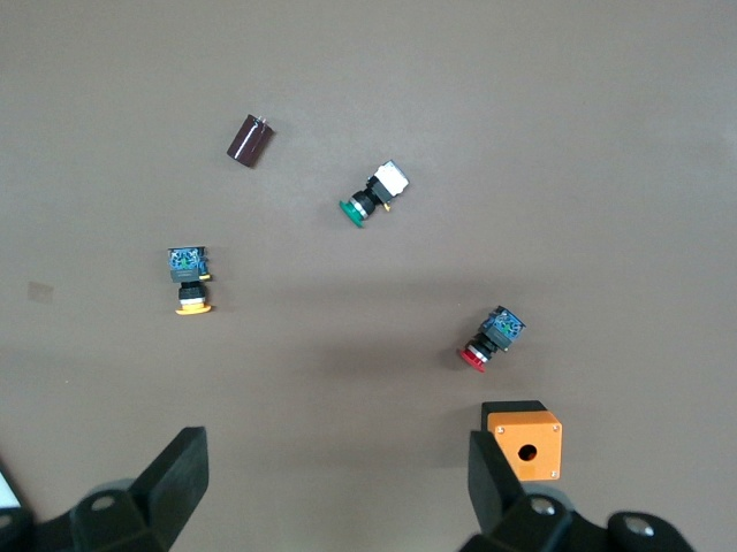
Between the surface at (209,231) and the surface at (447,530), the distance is 20 inches.
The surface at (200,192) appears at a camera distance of 21 inches.
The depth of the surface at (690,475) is 23 inches.
